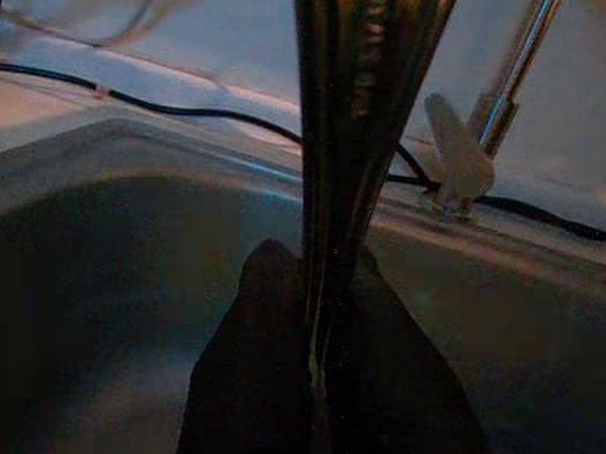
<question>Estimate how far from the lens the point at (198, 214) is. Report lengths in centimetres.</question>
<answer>29 centimetres</answer>
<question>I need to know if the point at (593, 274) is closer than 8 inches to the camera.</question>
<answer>nope</answer>
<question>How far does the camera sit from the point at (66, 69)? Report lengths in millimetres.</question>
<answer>366 millimetres</answer>
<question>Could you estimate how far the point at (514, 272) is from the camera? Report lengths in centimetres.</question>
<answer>30 centimetres</answer>
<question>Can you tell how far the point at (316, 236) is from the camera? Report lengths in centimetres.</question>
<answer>7 centimetres</answer>
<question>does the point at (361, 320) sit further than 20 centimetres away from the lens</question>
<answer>nope</answer>
